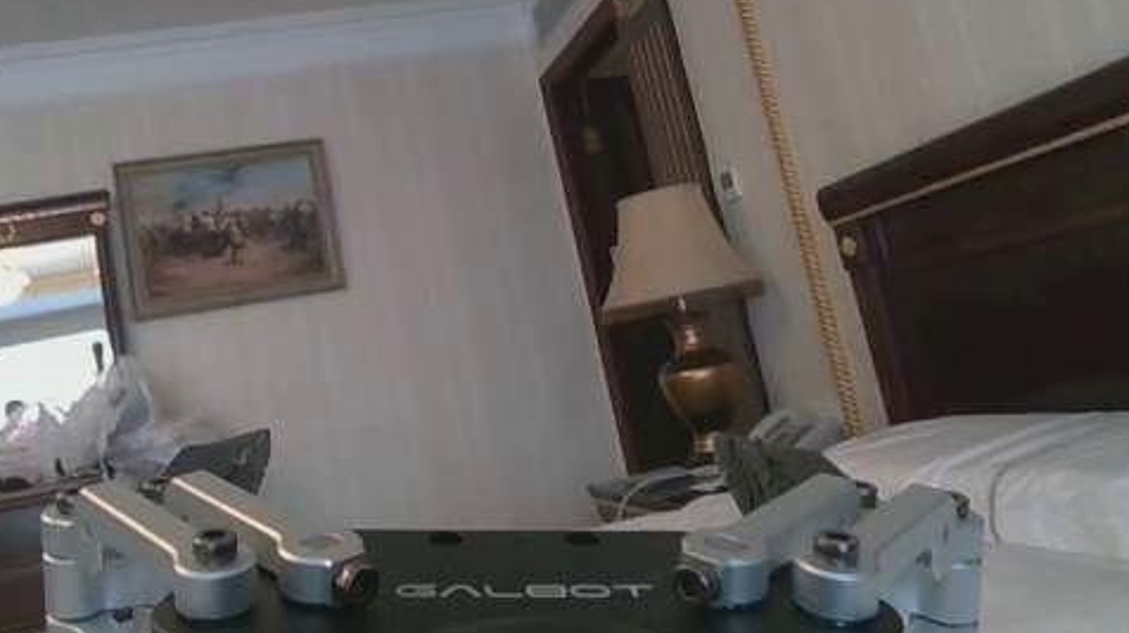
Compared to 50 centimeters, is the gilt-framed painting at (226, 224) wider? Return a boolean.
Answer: True
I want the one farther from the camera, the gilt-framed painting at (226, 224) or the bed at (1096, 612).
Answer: gilt-framed painting
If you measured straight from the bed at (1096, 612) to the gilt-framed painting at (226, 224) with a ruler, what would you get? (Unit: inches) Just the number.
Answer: 126.5
